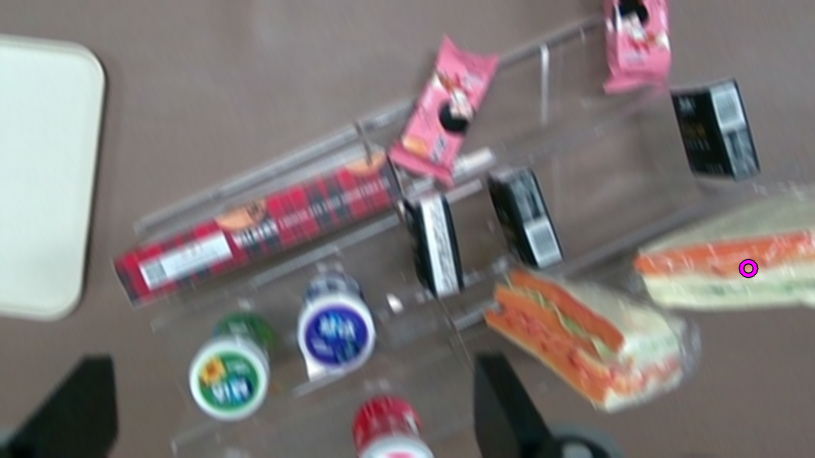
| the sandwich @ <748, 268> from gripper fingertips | 376 mm. |
